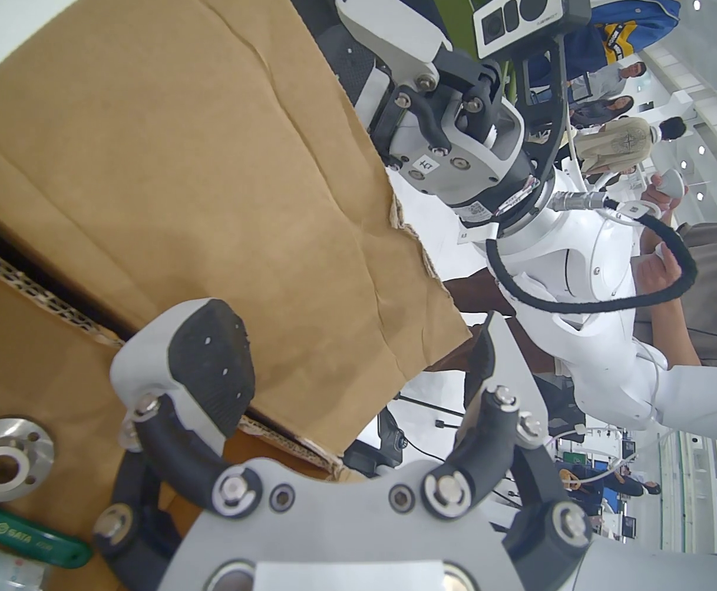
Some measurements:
camera to the surface at column 362, row 96 distance pls
147 millimetres
How far back from the lens is the surface at column 528, row 276?
247 millimetres
What's farther from the viewpoint: the surface at column 449, row 415 or the surface at column 235, row 366?
the surface at column 449, row 415
Find the distance between the surface at column 362, row 96 and the surface at column 211, row 339.
142 millimetres
Which one's nearer, the surface at column 483, row 404 or the surface at column 484, row 48?
the surface at column 483, row 404
From the camera, how far is the surface at column 211, row 339?
93 millimetres
